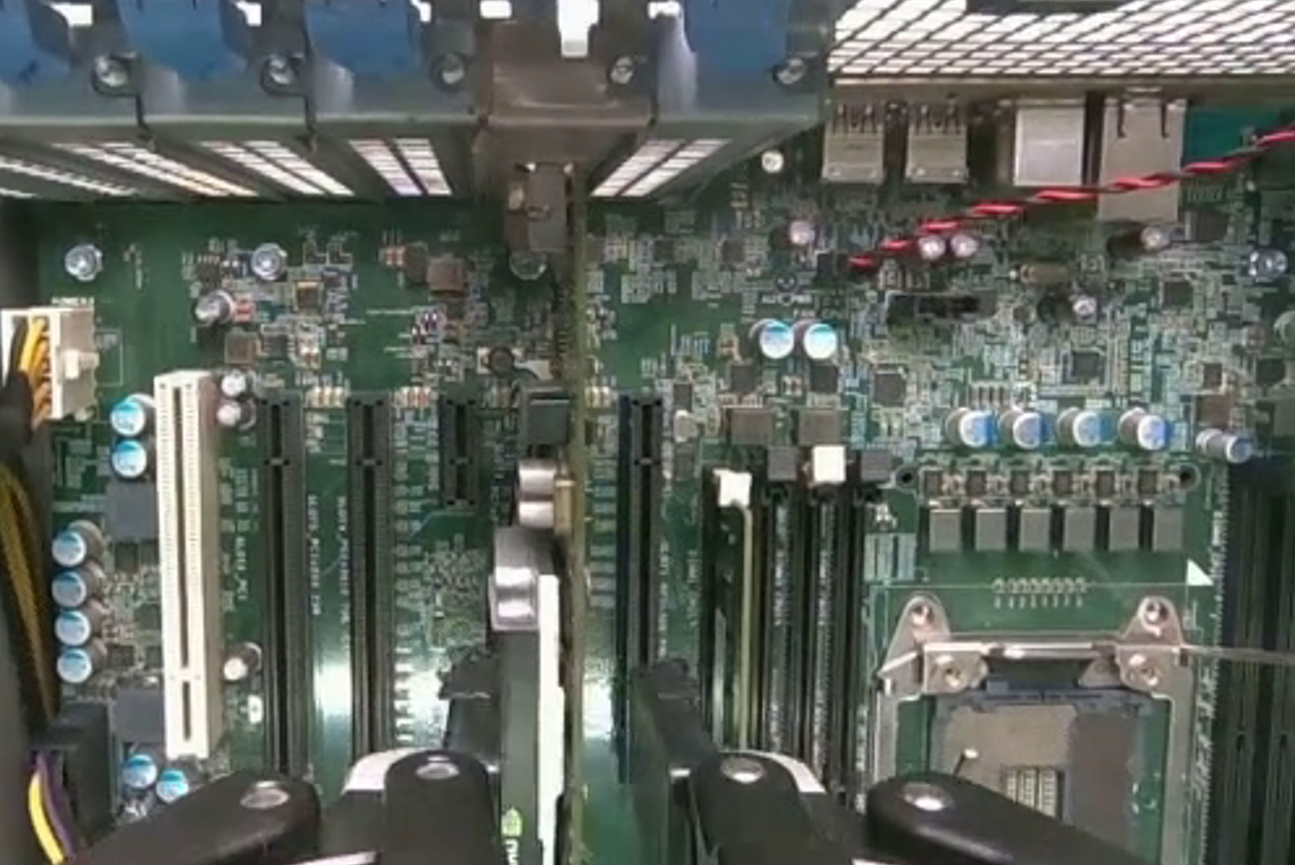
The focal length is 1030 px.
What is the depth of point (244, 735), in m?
0.241
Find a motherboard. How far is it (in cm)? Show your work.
Position in the image: (909, 495)
Opposite edges: (60, 614), (1283, 495)
Span in pixels = √((1283 − 60)² + (614 − 495)²) = 1229 px
Actual span ≈ 28.4 cm
Depth = focal length × actual span ÷ span in pixels = 1030 × 28.4 ÷ 1229 = 23.8 cm
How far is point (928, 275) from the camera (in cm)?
23.3
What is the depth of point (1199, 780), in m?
0.245
